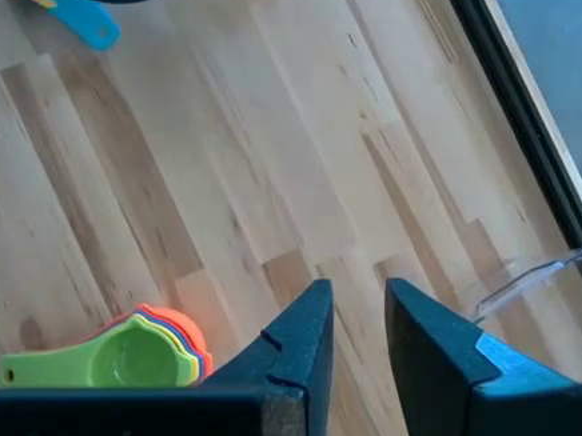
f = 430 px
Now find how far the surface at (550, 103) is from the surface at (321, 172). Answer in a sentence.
The estimated distance from the surface at (550, 103) to the surface at (321, 172) is 1.240 meters.
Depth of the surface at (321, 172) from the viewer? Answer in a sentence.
Seen from the camera, the surface at (321, 172) lies at a depth of 0.397 meters.
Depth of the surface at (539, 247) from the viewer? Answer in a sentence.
In camera coordinates, the surface at (539, 247) has a depth of 0.398 meters.
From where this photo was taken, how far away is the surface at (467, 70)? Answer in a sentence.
The range from the camera to the surface at (467, 70) is 0.409 meters.
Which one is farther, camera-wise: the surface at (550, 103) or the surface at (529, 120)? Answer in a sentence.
Comparing the surface at (529, 120) and the surface at (550, 103), the more distant object is the surface at (550, 103).
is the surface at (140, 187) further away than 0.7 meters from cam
No
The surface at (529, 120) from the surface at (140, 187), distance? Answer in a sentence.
The distance from the surface at (529, 120) to the surface at (140, 187) is 0.364 meters.
